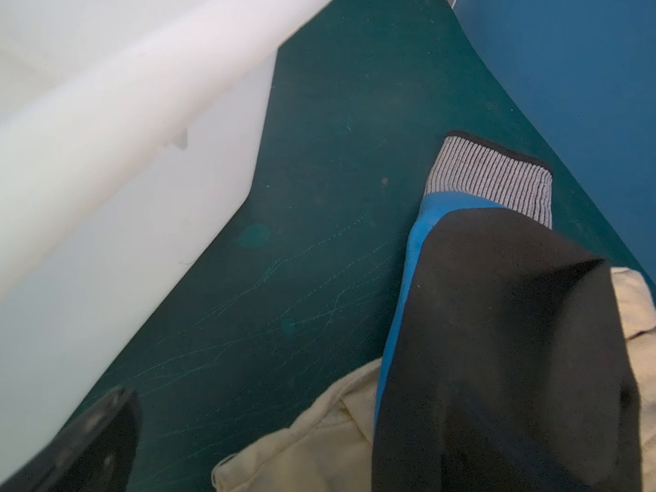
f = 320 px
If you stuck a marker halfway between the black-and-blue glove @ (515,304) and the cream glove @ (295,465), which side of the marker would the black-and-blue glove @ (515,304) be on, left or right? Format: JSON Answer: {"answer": "right"}
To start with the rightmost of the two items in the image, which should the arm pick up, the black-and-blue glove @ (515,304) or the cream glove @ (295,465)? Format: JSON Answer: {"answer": "the black-and-blue glove"}
